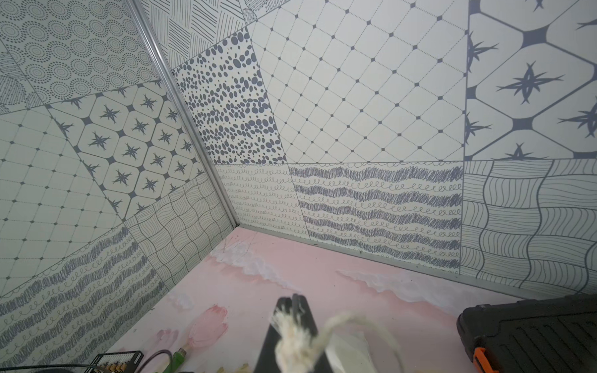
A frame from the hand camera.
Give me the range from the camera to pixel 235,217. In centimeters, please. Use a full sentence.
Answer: From the viewpoint of this photo, pixel 235,217 is 99.6 centimeters away.
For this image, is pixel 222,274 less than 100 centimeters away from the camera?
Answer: Yep
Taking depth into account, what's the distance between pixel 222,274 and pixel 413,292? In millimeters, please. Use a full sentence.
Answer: In the real scene, pixel 222,274 and pixel 413,292 are separated by 563 millimeters, point to point.
